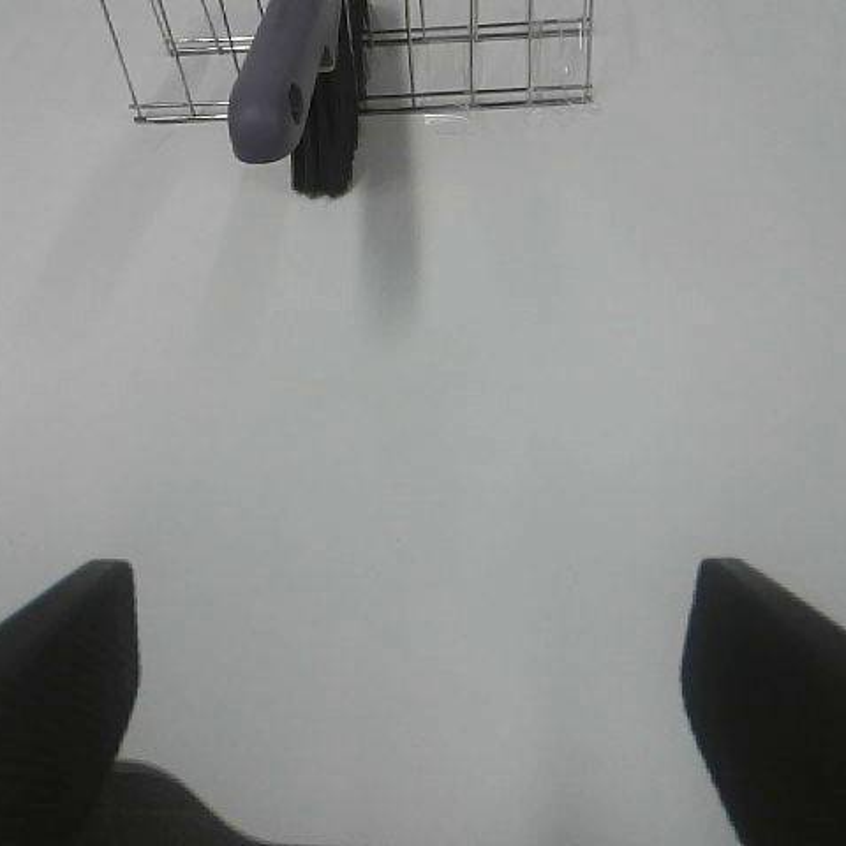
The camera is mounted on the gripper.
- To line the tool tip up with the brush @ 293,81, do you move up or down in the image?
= up
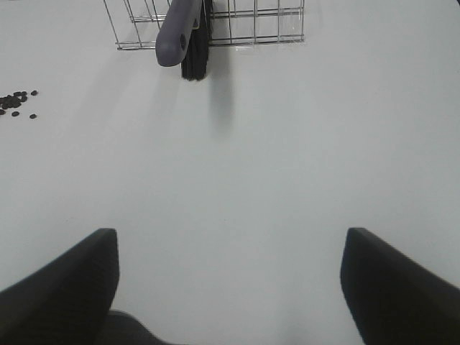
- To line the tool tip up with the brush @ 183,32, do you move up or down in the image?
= up
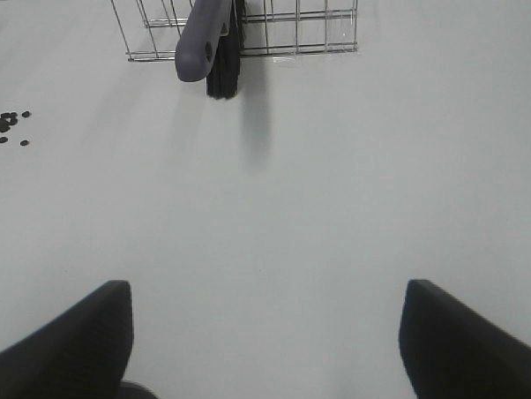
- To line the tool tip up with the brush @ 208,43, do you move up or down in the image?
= up
